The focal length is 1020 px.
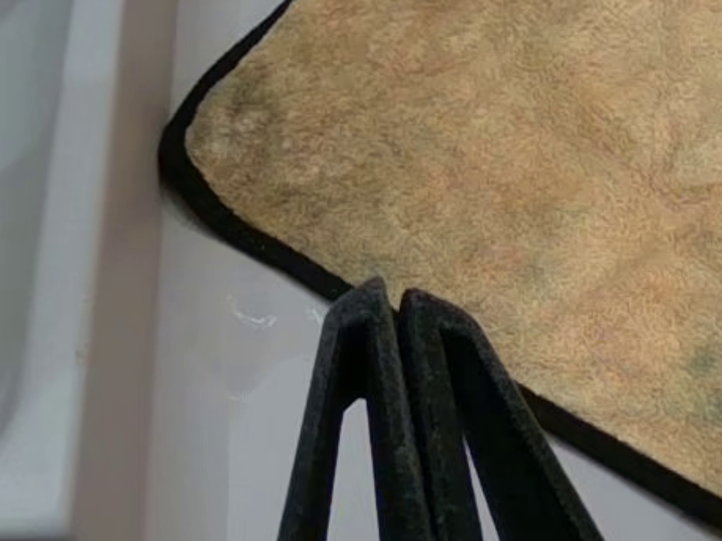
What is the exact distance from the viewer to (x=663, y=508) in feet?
0.876

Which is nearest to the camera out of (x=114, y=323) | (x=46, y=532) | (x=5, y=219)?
(x=46, y=532)

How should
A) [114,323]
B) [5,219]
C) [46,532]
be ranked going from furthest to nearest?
[5,219] → [114,323] → [46,532]

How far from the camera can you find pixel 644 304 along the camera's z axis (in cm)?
30.0

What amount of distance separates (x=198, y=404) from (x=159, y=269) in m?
0.048

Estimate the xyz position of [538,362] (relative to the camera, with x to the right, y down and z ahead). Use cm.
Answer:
(5.0, 2.7, 28.8)

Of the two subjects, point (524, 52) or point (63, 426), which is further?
point (524, 52)

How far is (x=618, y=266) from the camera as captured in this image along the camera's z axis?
1.007ft

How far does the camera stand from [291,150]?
13.01 inches

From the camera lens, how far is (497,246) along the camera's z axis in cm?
31.1

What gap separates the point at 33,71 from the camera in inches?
13.99

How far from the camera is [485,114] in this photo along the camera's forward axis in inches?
13.36

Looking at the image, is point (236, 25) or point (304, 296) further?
point (236, 25)

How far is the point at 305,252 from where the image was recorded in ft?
1.020

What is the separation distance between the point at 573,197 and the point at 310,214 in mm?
82

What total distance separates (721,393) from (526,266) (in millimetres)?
67

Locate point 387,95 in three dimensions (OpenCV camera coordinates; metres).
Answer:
(0.008, -0.057, 0.343)

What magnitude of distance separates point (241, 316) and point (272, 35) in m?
0.106

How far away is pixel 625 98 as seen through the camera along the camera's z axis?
34.3cm

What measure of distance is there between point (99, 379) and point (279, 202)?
95mm

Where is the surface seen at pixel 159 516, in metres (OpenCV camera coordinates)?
(-0.055, 0.067, 0.268)

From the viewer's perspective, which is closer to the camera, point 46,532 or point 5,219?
point 46,532

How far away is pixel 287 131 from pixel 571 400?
0.127 meters
